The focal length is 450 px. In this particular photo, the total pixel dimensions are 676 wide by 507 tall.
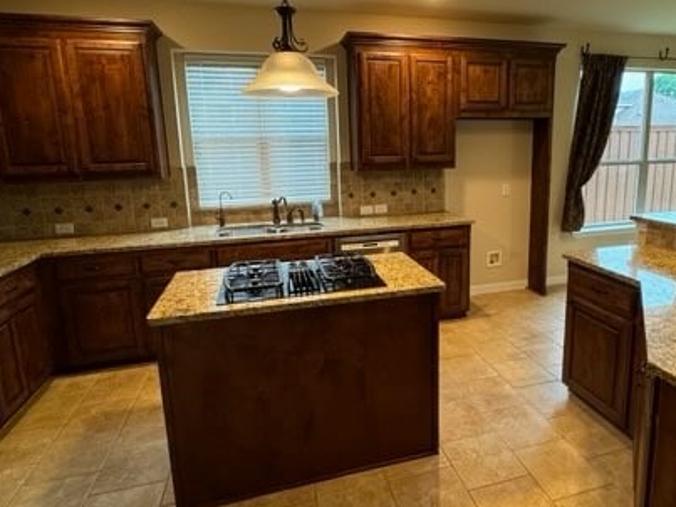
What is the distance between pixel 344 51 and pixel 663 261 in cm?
299

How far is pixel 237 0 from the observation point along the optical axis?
3583mm

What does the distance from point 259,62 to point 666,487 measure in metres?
3.92

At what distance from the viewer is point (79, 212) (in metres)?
3.86

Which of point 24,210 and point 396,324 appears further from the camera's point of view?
point 24,210

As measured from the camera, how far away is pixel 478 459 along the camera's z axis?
91.6 inches

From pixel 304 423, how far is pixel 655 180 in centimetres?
511

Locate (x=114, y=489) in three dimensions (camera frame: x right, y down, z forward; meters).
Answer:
(-1.05, 1.13, 2.41)

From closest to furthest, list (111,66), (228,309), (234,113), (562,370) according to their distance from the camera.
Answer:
(228,309)
(562,370)
(111,66)
(234,113)

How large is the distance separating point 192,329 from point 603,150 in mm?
4507

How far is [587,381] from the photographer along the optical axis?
8.44ft

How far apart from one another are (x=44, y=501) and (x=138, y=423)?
0.60 metres

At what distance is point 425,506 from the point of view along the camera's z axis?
2077 millimetres

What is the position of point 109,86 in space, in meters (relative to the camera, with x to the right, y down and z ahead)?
(-1.63, -1.23, 3.42)

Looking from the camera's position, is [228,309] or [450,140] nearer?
[228,309]

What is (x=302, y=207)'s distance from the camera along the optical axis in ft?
13.9

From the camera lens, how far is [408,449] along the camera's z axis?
2359 millimetres

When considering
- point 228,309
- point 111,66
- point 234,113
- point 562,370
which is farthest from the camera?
point 234,113

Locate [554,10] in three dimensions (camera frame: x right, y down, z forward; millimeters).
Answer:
(1930, -2158, 3641)

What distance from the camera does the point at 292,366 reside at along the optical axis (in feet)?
7.03

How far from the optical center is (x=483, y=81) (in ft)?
12.6

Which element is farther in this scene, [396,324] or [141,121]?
[141,121]

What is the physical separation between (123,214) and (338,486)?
283 cm
